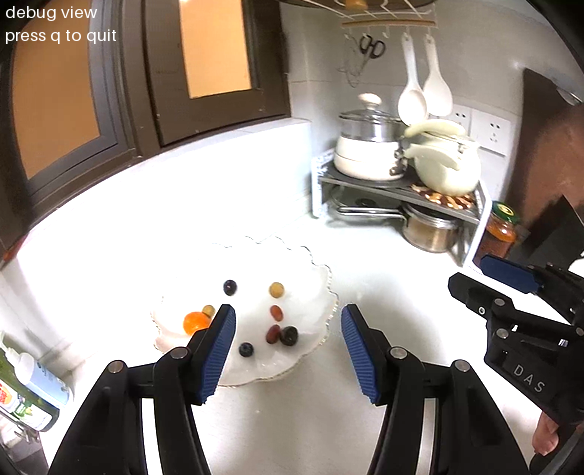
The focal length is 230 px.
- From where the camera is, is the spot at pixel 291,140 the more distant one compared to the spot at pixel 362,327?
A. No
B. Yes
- B
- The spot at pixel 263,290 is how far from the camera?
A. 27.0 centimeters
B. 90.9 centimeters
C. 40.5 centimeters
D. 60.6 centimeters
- C
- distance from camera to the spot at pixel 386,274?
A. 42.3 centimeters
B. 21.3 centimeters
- A
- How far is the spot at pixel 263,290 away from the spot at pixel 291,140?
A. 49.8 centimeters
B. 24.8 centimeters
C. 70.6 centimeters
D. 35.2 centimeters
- D
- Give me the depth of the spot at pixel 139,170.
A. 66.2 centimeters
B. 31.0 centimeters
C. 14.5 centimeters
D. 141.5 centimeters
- B
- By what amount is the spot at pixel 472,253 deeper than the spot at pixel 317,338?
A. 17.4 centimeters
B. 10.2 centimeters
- B
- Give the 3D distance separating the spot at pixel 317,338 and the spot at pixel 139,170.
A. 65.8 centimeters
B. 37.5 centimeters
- B
